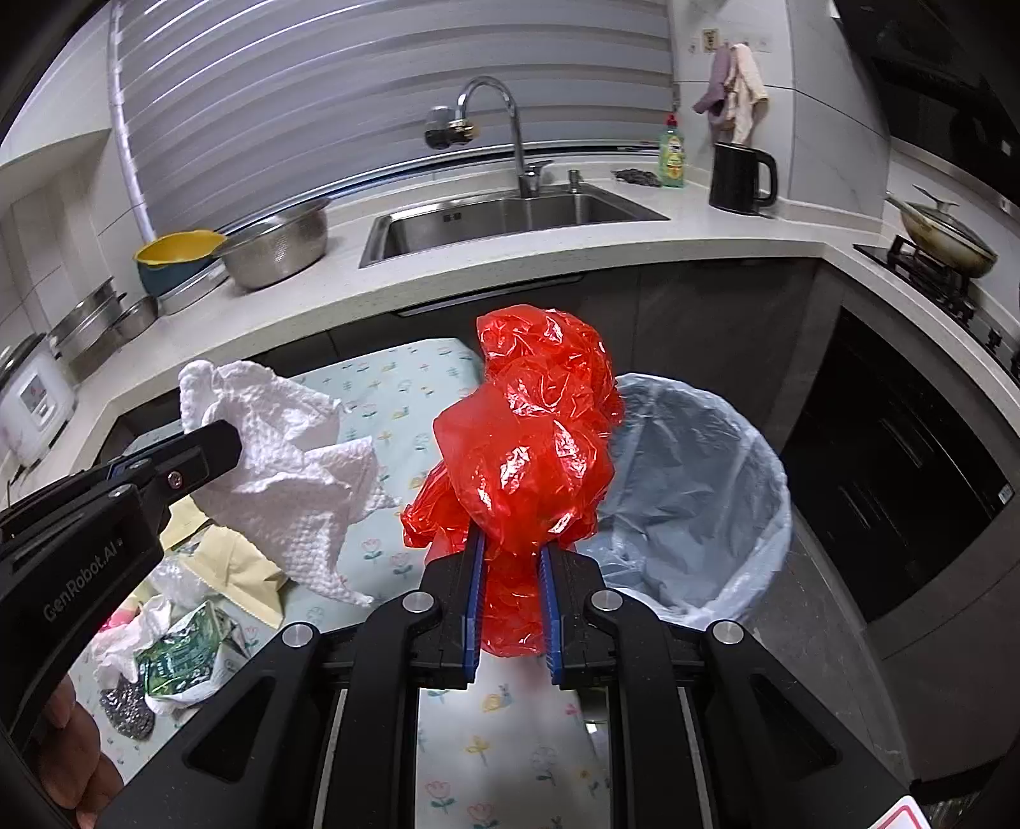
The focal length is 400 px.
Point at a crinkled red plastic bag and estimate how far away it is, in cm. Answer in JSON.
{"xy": [528, 446], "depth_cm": 10.5}
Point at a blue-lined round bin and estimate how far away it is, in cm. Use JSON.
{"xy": [694, 503], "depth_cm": 43.1}
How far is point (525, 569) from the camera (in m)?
0.112
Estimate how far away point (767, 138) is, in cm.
60.4
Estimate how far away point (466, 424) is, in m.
0.122
